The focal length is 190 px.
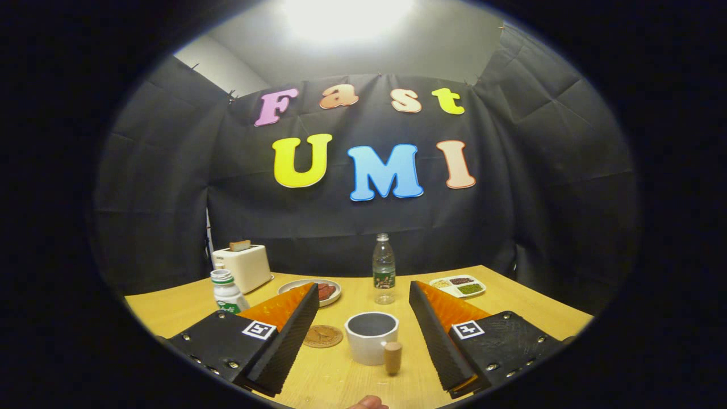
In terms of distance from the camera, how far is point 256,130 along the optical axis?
84.0 cm

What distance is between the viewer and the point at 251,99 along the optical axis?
2.777 ft

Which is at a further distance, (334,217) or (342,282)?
(334,217)

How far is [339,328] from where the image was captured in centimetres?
32.2

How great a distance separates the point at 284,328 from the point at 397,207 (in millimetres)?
780

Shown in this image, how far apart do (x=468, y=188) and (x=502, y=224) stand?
11.56 inches

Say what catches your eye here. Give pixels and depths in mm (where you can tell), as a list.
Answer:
- pale wooden counter (511,307): 292 mm
- green label (383,268): 450 mm
- white rectangular divided tray (458,286): 461 mm
- small brown cork-like stopper (393,357)

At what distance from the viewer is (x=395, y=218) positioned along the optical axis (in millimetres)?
824

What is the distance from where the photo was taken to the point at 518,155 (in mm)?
719

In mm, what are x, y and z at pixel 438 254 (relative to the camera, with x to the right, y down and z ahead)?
(322, 232, 813)

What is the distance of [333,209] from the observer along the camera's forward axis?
0.827 meters

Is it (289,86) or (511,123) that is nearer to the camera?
(511,123)

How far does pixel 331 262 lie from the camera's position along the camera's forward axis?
81.1 centimetres

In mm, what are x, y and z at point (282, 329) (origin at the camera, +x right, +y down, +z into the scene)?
(-45, 70, 71)

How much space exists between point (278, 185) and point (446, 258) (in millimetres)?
911

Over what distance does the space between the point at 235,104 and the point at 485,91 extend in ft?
5.631

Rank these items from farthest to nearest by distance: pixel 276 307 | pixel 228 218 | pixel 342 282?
pixel 228 218 → pixel 342 282 → pixel 276 307

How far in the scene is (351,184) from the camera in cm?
83.3
